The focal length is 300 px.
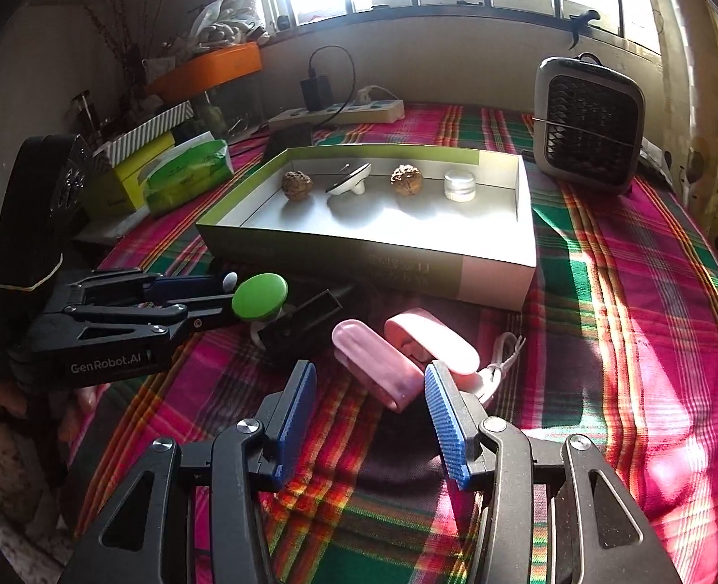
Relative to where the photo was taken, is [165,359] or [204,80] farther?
[204,80]

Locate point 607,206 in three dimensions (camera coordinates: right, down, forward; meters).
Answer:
(0.243, -0.085, 0.207)

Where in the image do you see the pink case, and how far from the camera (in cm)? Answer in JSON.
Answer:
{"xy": [374, 363], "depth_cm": 12.4}

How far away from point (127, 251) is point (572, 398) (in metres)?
0.463

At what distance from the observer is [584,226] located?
7.54 inches

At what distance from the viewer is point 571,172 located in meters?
0.224

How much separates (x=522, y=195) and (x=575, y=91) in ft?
0.454

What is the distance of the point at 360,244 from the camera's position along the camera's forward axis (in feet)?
0.531

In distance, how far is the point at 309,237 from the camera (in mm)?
174

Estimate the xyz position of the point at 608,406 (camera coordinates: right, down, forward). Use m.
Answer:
(0.125, 0.058, 0.102)

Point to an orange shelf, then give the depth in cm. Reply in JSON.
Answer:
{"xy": [209, 67], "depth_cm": 40.3}

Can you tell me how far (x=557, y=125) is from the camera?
203 mm

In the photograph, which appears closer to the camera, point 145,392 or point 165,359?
point 165,359

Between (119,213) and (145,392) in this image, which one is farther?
(119,213)

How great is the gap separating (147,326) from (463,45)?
62.7 cm

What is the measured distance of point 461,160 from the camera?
236 millimetres

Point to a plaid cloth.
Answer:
(635, 307)

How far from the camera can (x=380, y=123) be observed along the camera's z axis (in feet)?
1.388

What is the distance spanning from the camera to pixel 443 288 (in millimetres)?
161

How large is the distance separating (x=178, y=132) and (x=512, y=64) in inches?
26.16
